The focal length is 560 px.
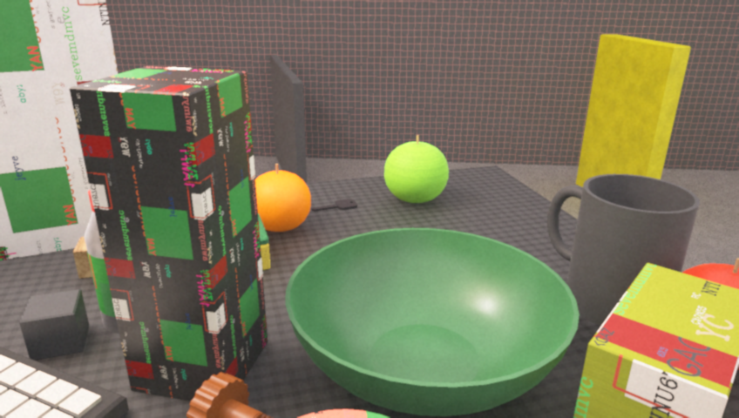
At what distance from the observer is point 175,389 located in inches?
13.83

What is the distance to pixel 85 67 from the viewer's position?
19.26 inches

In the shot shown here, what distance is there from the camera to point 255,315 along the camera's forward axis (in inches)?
15.00

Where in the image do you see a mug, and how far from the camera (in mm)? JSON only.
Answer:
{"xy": [621, 235], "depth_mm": 401}

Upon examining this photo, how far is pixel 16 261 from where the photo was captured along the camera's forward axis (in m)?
0.518

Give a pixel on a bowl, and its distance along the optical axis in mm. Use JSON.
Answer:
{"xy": [430, 319], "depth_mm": 430}

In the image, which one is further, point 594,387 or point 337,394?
point 337,394

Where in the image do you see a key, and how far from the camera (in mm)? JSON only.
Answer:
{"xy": [338, 205], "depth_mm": 639}

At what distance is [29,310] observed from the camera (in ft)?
1.266

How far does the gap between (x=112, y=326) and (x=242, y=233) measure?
15.1 centimetres

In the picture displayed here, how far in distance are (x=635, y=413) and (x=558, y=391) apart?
8.6 centimetres

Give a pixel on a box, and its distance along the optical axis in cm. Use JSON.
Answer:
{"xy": [176, 221], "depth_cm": 30.1}

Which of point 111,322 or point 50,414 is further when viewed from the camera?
point 111,322

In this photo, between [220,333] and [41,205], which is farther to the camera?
[41,205]

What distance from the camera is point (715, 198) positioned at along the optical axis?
254.1 cm

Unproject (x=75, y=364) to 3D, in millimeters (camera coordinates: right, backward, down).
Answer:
(-203, -385, 108)

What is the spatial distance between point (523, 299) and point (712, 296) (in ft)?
0.397

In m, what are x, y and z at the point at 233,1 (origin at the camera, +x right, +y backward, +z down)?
(-0.668, -2.730, -1.018)

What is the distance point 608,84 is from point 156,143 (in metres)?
2.447

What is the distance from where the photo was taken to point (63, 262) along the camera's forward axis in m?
0.517

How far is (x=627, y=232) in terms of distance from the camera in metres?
0.398
